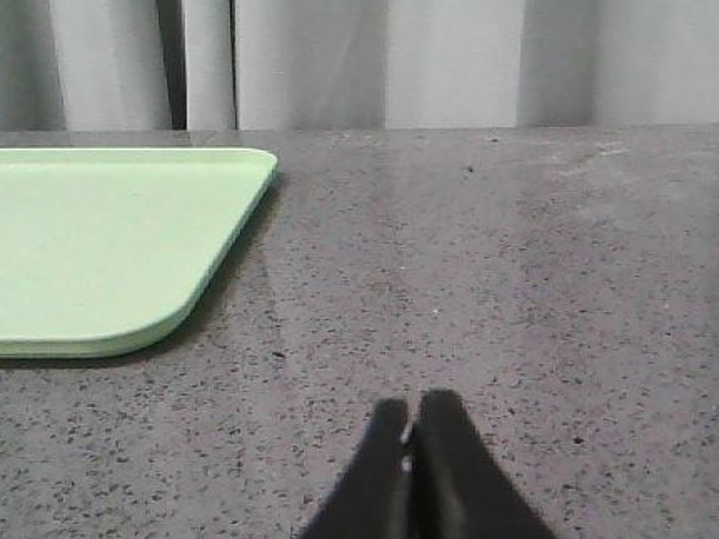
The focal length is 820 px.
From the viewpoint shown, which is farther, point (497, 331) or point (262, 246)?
point (262, 246)

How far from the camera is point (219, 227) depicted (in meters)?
0.465

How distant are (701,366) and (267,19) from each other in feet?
1.476

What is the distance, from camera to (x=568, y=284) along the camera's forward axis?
15.06 inches

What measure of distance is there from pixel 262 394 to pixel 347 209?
19.9cm

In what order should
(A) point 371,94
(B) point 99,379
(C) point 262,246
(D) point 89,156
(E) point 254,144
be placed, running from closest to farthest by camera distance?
(B) point 99,379, (C) point 262,246, (D) point 89,156, (E) point 254,144, (A) point 371,94

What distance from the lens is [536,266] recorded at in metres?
0.404

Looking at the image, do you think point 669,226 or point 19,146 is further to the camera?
point 19,146

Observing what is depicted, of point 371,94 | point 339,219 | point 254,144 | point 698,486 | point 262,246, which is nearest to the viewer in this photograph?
point 698,486

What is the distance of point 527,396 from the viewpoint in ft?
0.989

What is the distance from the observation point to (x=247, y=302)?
1.256ft

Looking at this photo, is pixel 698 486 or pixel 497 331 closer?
pixel 698 486

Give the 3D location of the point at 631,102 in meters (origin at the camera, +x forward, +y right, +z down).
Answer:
(0.658, 0.223, -0.137)

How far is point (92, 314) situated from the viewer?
1.226ft

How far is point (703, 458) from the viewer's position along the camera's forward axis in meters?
0.264

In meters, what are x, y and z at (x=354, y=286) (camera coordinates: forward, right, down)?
(0.392, -0.002, 0.008)

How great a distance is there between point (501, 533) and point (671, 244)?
0.374 m

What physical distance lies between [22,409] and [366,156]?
334 millimetres

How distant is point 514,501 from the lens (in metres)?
0.085

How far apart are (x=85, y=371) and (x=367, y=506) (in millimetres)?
273

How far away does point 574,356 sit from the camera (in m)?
0.325

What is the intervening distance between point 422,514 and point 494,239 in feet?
1.169

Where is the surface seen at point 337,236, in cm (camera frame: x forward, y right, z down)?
(45.3, -1.2, -1.8)
